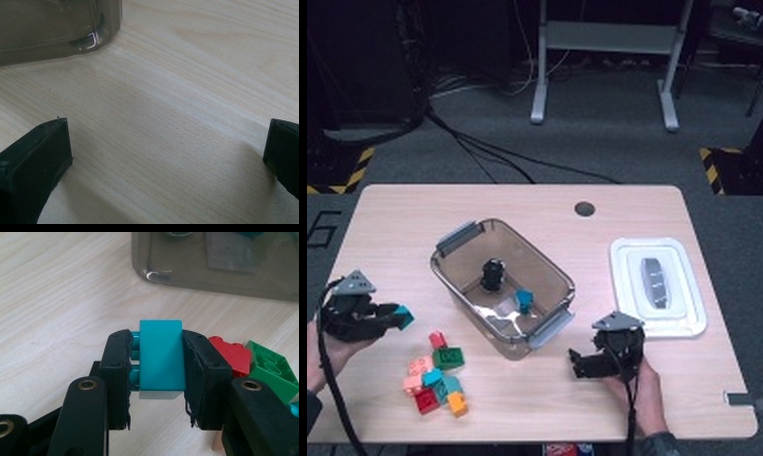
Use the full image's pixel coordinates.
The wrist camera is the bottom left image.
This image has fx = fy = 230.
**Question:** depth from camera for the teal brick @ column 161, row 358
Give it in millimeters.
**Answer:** Close to 100 millimeters.

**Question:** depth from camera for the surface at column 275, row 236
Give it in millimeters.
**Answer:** Close to 267 millimeters.

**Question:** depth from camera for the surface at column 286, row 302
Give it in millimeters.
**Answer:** Close to 231 millimeters.

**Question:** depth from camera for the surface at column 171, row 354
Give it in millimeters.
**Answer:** Close to 102 millimeters.

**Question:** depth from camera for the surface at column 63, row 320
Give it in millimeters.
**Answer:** Close to 190 millimeters.

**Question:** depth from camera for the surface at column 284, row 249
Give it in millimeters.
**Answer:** Close to 261 millimeters.

